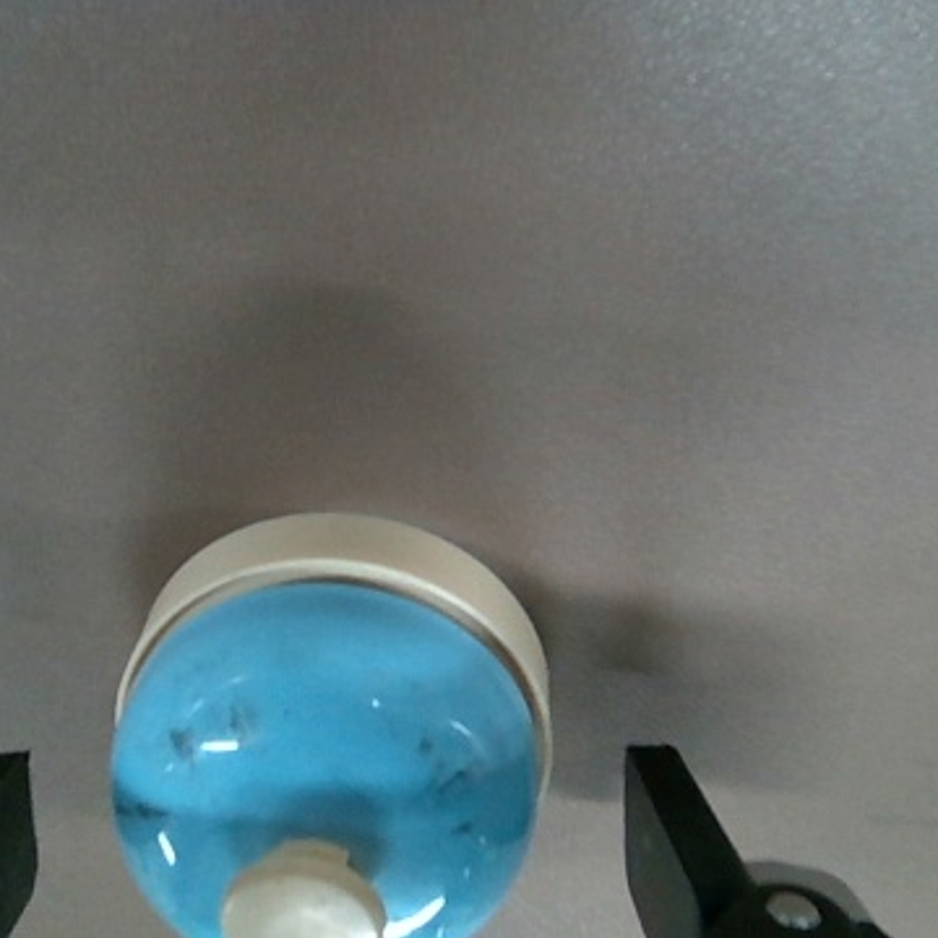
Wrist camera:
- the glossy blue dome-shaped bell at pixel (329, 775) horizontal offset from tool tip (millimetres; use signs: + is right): 3
